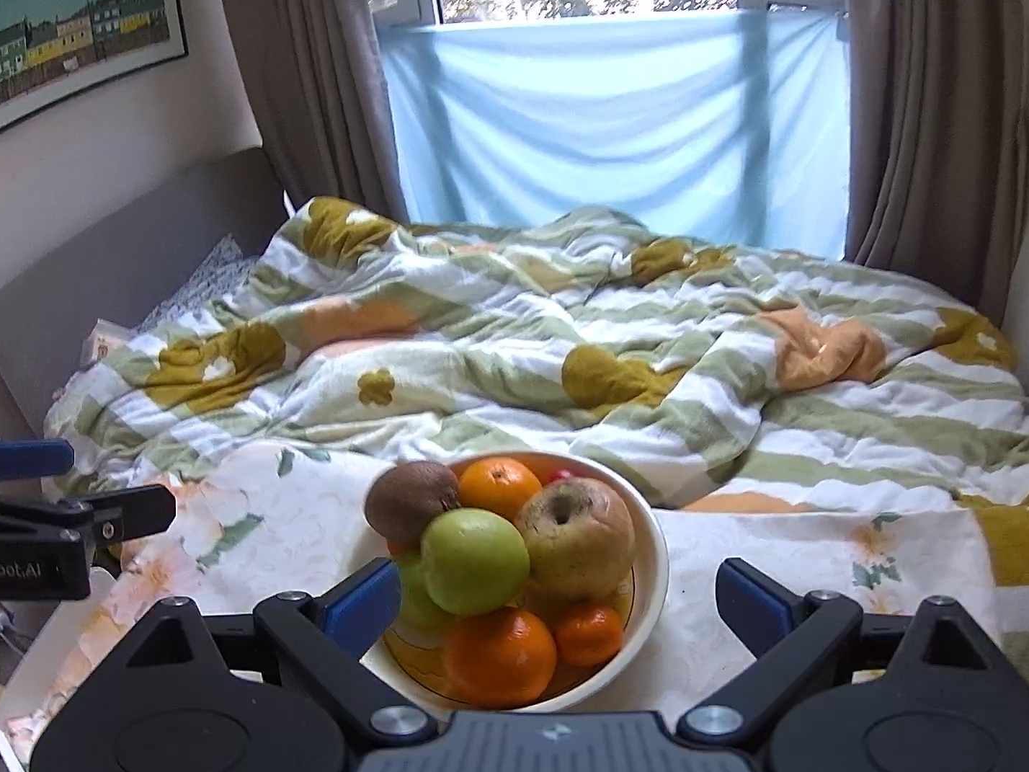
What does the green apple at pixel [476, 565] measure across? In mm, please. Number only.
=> 52
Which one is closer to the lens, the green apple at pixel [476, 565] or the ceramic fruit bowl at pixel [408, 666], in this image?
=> green apple
